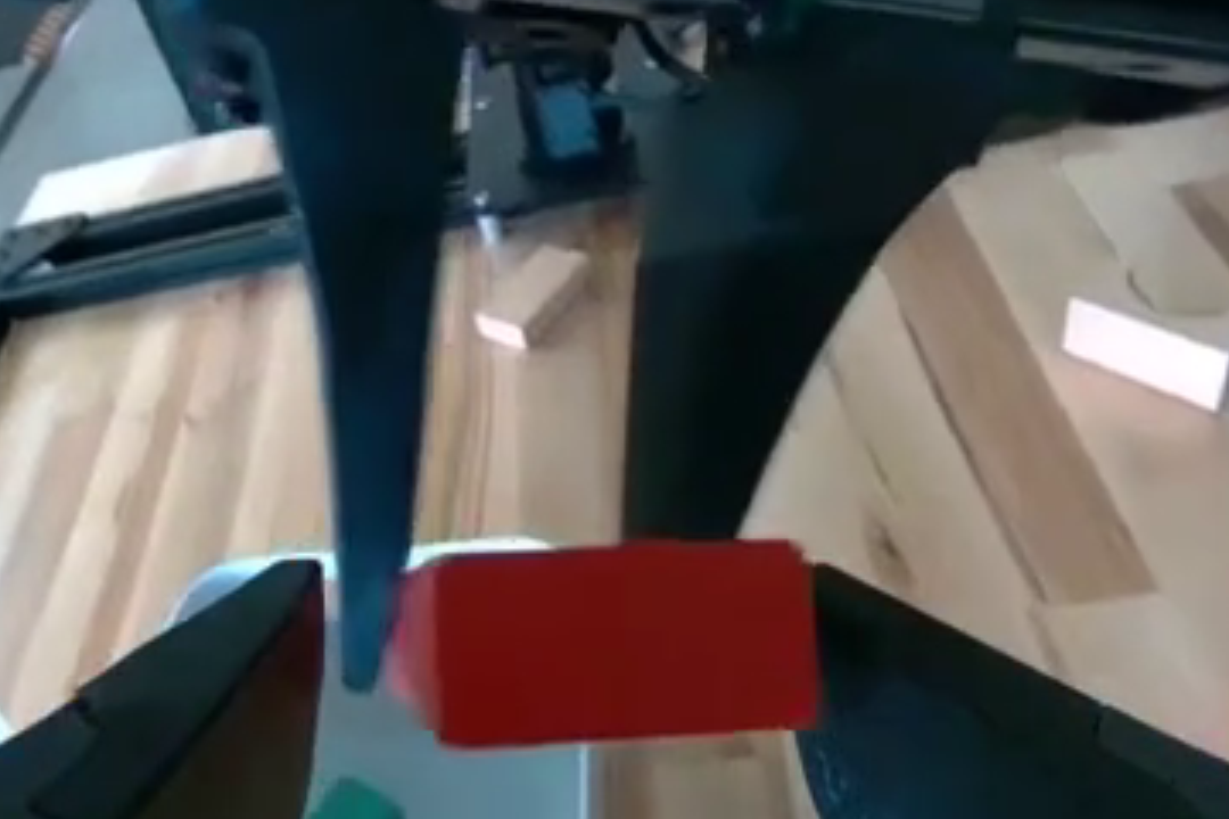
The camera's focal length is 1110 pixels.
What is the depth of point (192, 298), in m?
0.663
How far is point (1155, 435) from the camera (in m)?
0.414
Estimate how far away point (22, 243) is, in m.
0.725
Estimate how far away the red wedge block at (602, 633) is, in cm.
8.7
